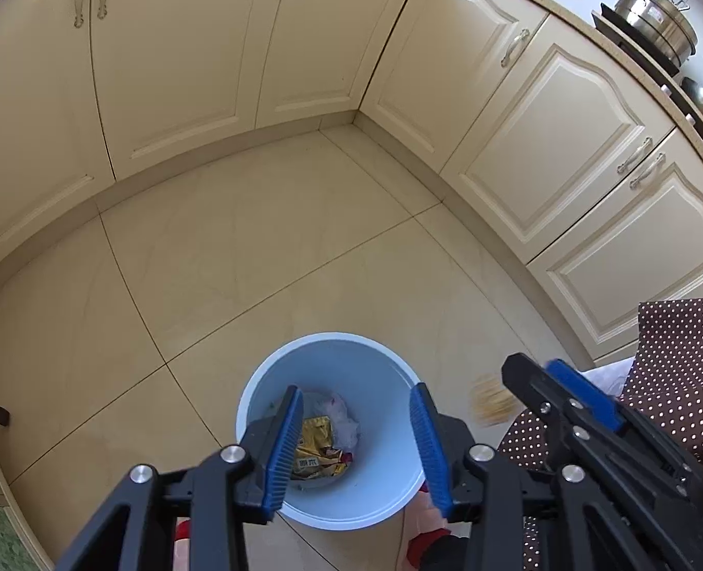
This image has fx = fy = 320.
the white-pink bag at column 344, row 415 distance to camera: 19.5 inches
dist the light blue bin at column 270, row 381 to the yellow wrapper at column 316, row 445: 7.2 inches
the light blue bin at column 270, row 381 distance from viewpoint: 13.9 inches
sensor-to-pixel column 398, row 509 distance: 11.7 inches
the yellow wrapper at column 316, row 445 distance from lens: 18.1 inches
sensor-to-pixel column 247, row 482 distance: 2.5 inches
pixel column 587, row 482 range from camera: 2.0 inches
